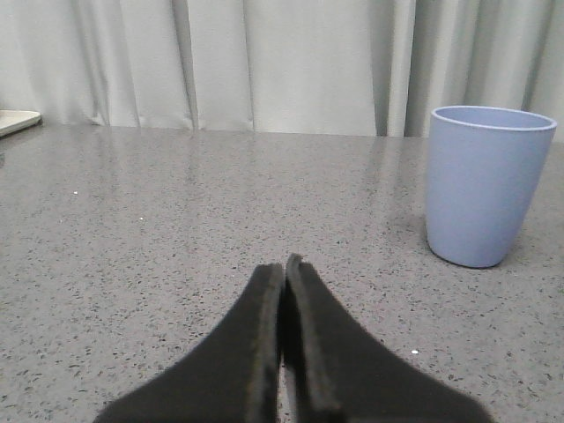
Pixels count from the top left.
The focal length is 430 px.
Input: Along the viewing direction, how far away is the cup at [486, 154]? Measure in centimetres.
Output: 27.2 centimetres.
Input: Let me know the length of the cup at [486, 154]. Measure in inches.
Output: 4.8 inches.
